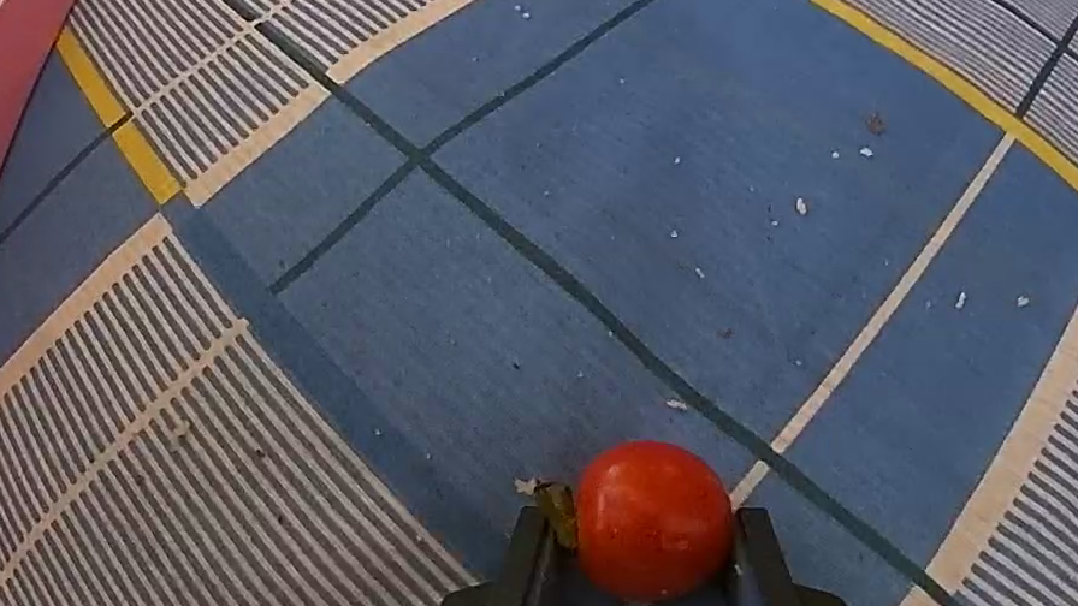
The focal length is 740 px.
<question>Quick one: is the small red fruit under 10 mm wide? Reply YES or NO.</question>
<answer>NO</answer>
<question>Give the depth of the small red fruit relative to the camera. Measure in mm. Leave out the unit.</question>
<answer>109</answer>
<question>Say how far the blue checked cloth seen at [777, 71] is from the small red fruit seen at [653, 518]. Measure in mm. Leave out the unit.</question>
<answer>116</answer>
